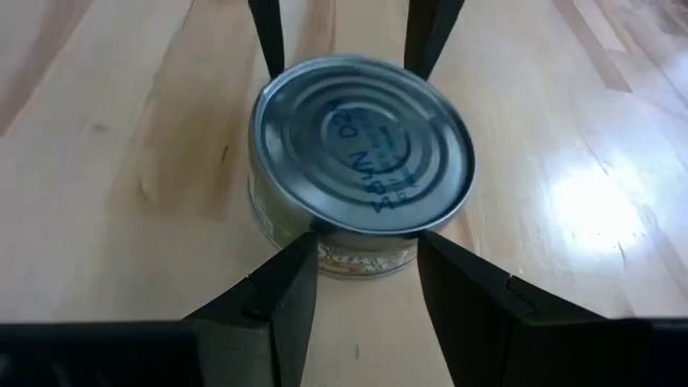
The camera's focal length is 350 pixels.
**If the jaws kept going straight ahead, would they pass within 5 centimeters of the can at (360, 161)?
Options: Yes | No**
Yes

**How far is the can at (360, 161) from where the picture was taken?
Options: 8 centimeters | 11 centimeters**
11 centimeters

